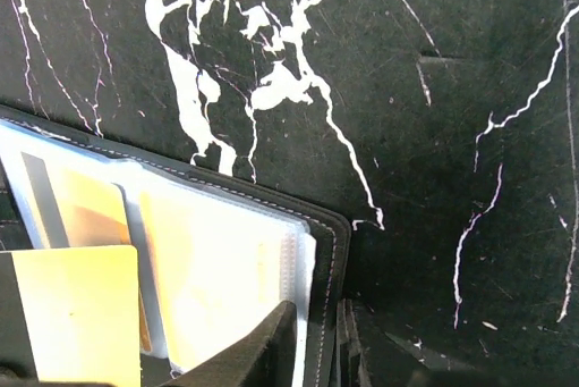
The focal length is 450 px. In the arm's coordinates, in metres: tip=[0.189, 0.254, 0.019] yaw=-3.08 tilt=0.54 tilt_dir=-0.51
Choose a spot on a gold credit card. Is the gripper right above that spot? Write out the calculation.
Gold credit card: at (73, 304)
Spot straight below the gripper: (316, 307)
Error right in the image ~ -0.074 m
Error up in the image ~ 0.000 m
Image right, in the arm's axes = (cos(yaw), sin(yaw)) = (cos(-3.08), sin(-3.08)) = (-0.998, -0.062)
Image up, in the arm's axes = (-sin(yaw), cos(yaw)) = (0.062, -0.998)
Move = error right * image right + error up * image up = -0.074 * (-0.998, -0.062) + 0.000 * (0.062, -0.998) = (0.074, 0.005) m
Goal = tip + move = (0.189, 0.254) + (0.074, 0.005) = (0.263, 0.259) m
Length of the move = sqrt(0.074**2 + 0.005**2) = 0.074 m
Lined up (within 0.02 m)? 0.074 >= 0.02, so no
